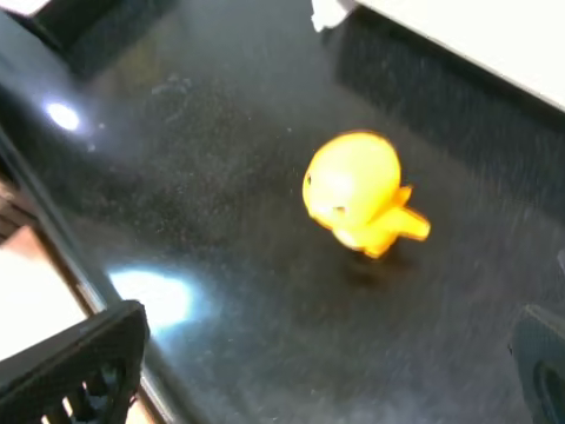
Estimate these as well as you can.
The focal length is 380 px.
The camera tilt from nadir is 27°.
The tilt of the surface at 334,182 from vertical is 71°.
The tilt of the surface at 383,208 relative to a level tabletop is 79°.
